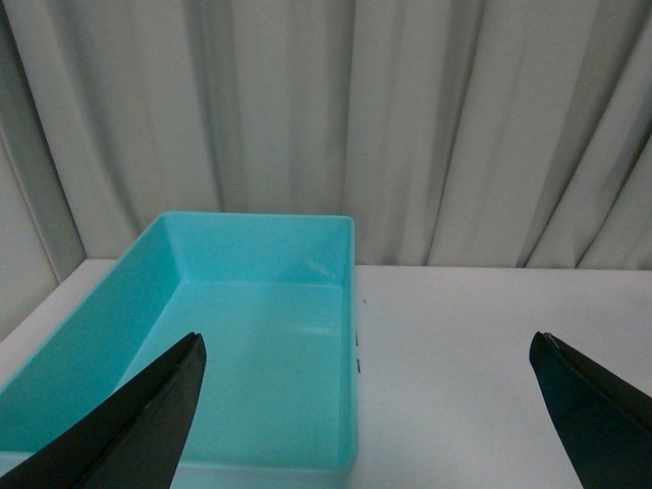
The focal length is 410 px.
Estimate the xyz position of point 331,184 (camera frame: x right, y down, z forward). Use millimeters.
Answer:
(8, -84, 525)

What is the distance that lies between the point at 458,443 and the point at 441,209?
293 millimetres

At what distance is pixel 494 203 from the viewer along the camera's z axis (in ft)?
1.731

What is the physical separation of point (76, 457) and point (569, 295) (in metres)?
0.615

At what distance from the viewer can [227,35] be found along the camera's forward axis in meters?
0.438

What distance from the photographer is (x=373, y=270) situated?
59.0cm

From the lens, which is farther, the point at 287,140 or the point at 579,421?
the point at 287,140

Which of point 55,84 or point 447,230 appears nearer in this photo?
point 55,84

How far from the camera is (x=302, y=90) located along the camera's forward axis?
45.8 cm

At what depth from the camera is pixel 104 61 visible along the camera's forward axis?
0.452 m

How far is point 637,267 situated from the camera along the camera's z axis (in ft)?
1.969

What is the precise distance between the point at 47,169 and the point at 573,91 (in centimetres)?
63.2

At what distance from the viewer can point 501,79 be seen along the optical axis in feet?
1.424

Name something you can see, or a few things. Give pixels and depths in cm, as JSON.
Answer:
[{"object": "open blue box", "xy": [337, 246], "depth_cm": 51.8}]

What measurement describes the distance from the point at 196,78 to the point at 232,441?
0.374m

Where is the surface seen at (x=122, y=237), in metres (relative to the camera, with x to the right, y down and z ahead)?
(-0.289, -0.018, 0.576)

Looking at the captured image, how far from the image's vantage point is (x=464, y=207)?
0.535 meters
